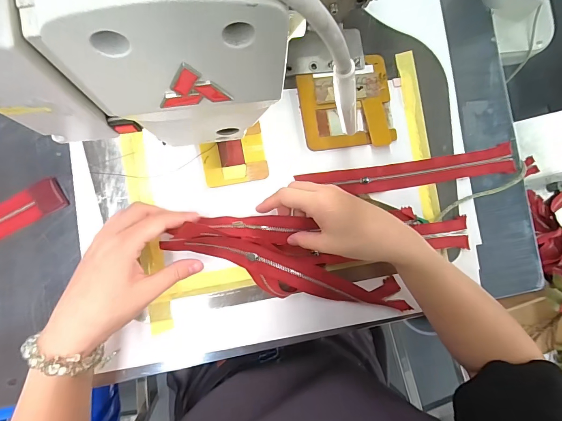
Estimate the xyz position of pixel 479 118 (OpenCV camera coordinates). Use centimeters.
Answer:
(26.2, -12.1, 42.5)

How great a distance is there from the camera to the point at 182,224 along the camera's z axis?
302 mm

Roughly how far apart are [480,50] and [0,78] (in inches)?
19.96

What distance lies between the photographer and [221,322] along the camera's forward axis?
36.5 cm

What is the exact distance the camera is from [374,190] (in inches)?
15.38

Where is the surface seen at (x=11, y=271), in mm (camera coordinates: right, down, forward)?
(-276, 63, 331)

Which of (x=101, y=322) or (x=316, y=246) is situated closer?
(x=101, y=322)

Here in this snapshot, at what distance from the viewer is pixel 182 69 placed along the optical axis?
0.15m

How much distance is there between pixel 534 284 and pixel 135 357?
499 millimetres

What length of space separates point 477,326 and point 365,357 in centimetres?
23.0

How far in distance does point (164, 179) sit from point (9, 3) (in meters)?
0.24

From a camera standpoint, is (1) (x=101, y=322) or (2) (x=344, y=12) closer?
(1) (x=101, y=322)

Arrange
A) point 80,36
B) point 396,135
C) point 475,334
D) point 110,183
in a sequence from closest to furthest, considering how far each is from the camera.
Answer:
point 80,36 → point 475,334 → point 110,183 → point 396,135

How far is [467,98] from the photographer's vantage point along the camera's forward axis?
1.385 ft

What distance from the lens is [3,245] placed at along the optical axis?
33.0 cm

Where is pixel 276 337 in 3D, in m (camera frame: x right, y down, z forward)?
(-0.005, 0.145, 0.368)

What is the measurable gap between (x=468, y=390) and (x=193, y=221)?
1.063 feet

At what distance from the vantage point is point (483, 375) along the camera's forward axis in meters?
0.32

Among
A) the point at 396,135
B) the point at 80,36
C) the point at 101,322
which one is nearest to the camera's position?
the point at 80,36

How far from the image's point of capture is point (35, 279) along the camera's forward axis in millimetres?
334

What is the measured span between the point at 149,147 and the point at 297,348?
1.009ft

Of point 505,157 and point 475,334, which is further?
point 505,157

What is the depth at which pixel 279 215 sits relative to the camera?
14.12 inches
